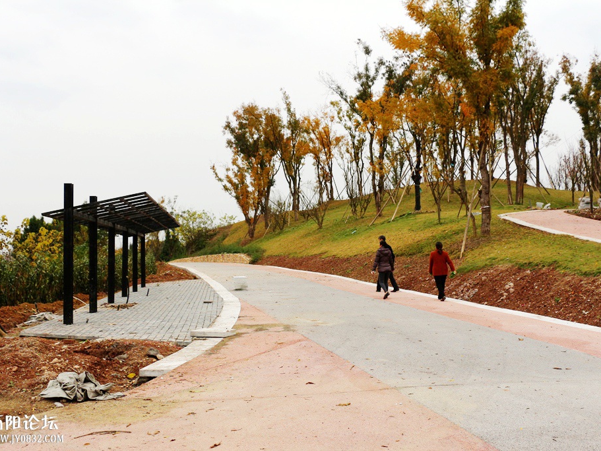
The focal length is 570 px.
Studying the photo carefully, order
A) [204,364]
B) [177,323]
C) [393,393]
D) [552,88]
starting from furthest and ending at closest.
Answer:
1. [552,88]
2. [177,323]
3. [204,364]
4. [393,393]

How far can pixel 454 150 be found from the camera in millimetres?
28969

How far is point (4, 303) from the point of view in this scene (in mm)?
13939

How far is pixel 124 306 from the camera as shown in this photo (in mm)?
13740

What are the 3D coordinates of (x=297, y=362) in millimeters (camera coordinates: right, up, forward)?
(-41, -1738, 7245)

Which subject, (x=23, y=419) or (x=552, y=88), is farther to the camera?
(x=552, y=88)

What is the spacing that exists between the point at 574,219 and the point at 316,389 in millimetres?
23670

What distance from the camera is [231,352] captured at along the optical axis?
7926mm

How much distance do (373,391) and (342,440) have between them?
1.42 m

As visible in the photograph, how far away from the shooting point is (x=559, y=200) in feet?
150

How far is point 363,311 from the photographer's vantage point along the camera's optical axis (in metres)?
12.2

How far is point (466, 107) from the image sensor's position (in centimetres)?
2139

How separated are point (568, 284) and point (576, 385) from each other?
8102 millimetres

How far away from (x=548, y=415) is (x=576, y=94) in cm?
3315

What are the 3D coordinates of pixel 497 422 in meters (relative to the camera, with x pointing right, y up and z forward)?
(1.66, -1.66, 4.76)

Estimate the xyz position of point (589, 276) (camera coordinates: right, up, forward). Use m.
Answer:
(6.82, -1.20, 13.28)

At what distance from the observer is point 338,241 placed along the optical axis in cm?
3402

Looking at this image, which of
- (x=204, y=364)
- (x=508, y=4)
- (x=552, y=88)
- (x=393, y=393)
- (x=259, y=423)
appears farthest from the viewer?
(x=552, y=88)

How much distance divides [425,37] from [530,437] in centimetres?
1896

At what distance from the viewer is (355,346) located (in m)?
8.19

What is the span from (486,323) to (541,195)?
123 ft

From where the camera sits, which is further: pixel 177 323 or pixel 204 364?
pixel 177 323

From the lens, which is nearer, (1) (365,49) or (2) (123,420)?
(2) (123,420)
